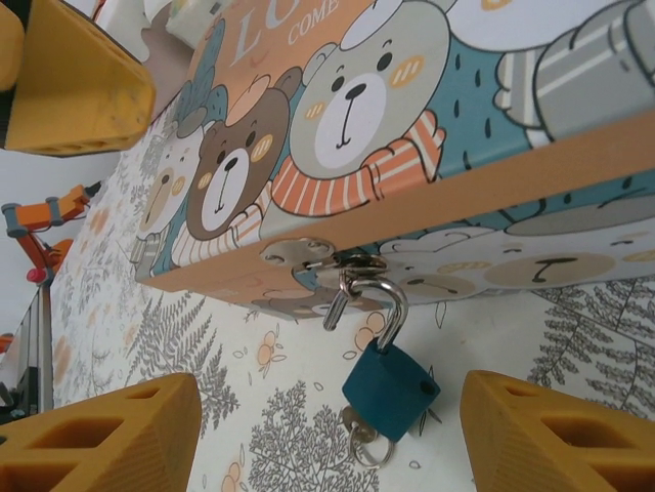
Input: How far should I advance the hand so its fingertips are level with the small metal key seen at (361, 436)?
[A] 13 millimeters
[B] 59 millimeters
[C] 28 millimeters
Output: [C] 28 millimeters
Input: how much up/down does the arm need to go, in the gripper's own frame, to face the small metal key seen at (361, 436) straight on
[A] 50 millimeters up
[B] 50 millimeters down
Output: [B] 50 millimeters down
Input: How far left or right should I steer the arm to line up with the small metal key seen at (361, 436)? Report lengths in millimeters.
Output: 11 millimeters right
